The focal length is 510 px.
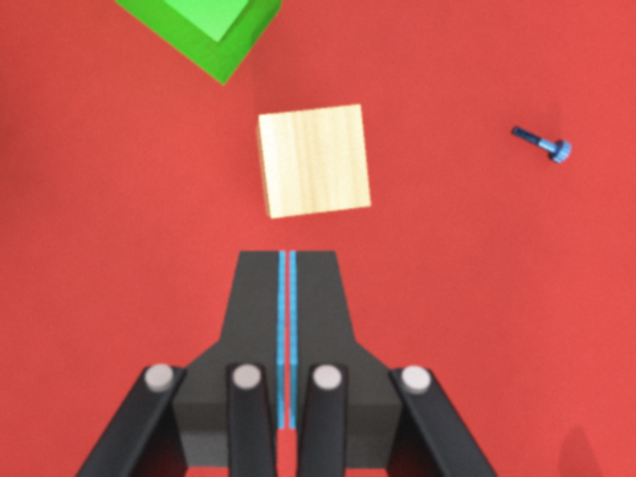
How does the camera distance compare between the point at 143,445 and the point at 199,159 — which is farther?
the point at 199,159

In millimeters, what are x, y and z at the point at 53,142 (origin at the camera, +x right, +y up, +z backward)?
(-107, 39, -200)

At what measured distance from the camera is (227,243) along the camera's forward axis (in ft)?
0.703

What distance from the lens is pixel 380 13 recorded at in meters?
0.216

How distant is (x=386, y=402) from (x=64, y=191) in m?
0.169

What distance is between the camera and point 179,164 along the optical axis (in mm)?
209

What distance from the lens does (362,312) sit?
0.740 feet

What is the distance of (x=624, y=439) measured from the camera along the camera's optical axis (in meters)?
0.250

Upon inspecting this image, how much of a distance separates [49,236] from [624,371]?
26.1 cm

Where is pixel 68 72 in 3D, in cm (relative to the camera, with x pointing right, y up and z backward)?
(-10.0, 6.7, -19.9)

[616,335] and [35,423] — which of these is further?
[616,335]

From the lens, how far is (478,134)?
0.745 ft

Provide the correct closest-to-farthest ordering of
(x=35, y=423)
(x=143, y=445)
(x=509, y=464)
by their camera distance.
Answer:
(x=143, y=445) → (x=35, y=423) → (x=509, y=464)

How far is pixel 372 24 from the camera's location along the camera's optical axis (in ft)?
0.710

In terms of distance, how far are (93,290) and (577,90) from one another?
22.4 cm

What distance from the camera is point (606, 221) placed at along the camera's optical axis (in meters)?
0.239

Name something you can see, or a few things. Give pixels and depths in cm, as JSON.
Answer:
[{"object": "bolt", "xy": [553, 149], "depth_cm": 22.6}, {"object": "cube", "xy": [313, 160], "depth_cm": 18.1}]

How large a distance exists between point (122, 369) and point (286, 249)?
3.39 inches
